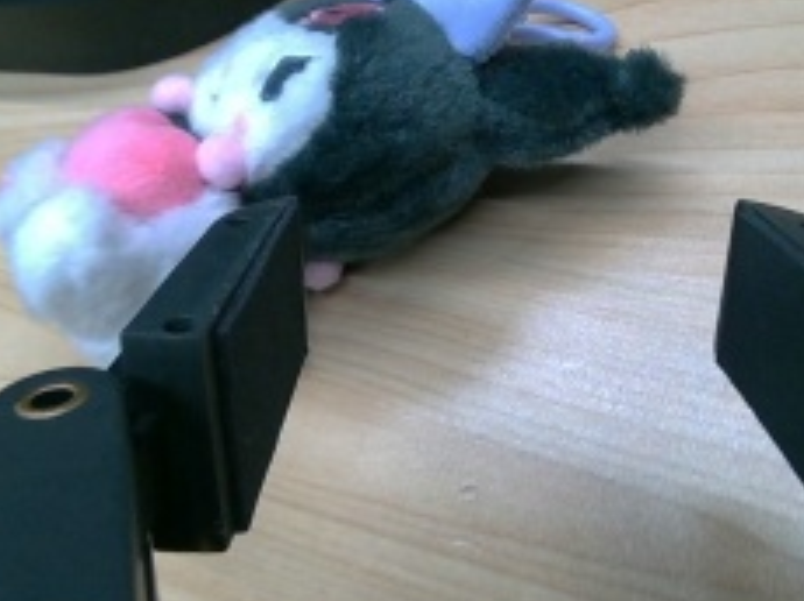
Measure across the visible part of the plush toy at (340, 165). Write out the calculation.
Real size ≈ 5.4 cm
Edges: (266, 16), (384, 254)
Size in pixels = √((384 − 266)² + (254 − 16)²) = 266 px
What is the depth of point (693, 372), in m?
0.14
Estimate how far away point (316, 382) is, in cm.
15.6
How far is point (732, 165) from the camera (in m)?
0.16
